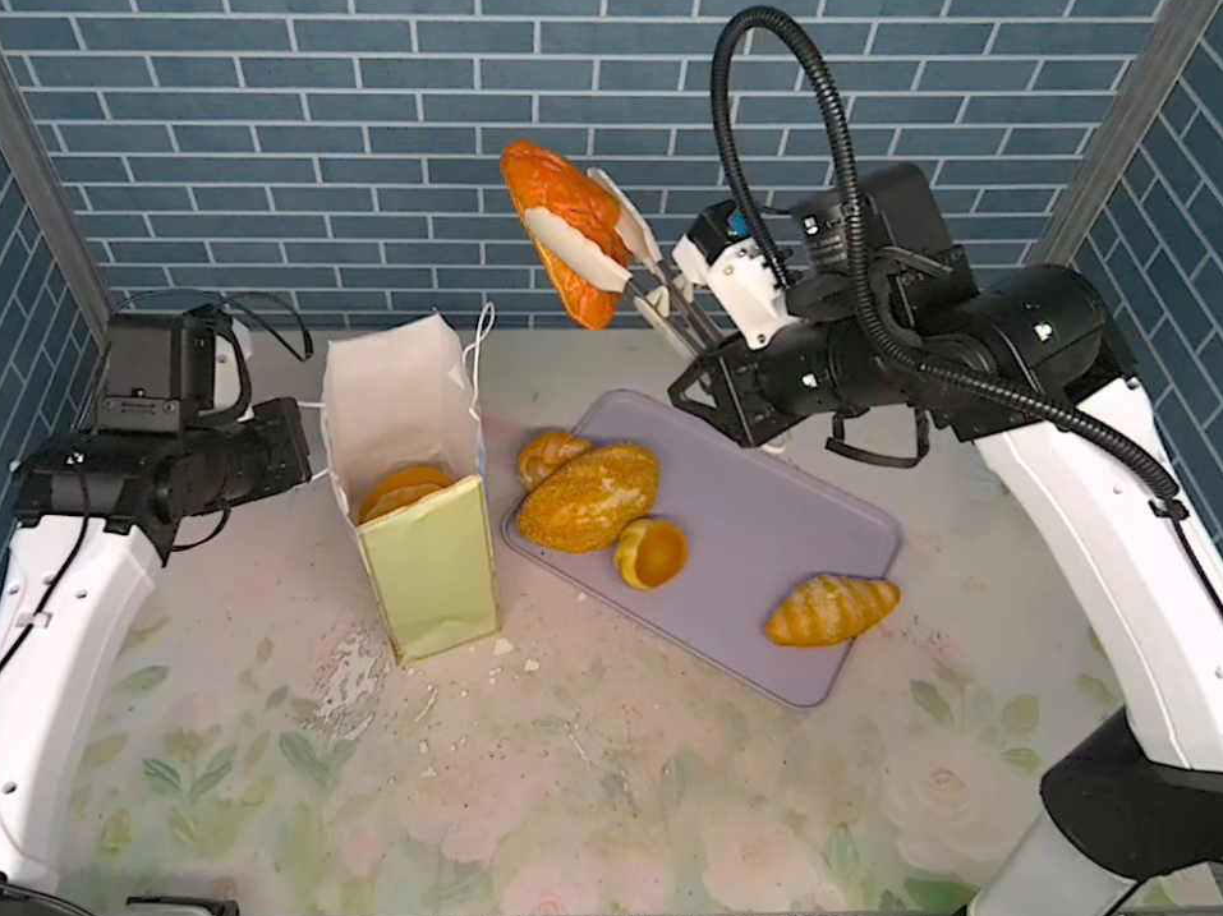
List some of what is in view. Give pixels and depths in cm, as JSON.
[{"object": "white green paper bag", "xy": [403, 396], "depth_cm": 93.2}, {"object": "small golden roll", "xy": [541, 458], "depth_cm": 104.3}]
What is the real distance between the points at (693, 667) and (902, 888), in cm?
25.9
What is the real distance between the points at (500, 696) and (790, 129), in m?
0.69
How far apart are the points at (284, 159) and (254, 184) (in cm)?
5.7
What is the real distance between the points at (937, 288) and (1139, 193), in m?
0.74
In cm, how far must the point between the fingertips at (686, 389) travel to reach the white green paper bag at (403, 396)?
34.4
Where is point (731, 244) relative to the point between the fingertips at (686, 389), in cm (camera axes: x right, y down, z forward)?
1.0, -8.6, -10.3
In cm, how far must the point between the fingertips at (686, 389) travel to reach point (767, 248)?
14.0
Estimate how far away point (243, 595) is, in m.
1.00
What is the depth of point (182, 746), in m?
0.90
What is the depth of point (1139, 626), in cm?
42.8
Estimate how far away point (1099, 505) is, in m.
0.42
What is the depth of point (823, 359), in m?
0.55
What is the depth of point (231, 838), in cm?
84.1
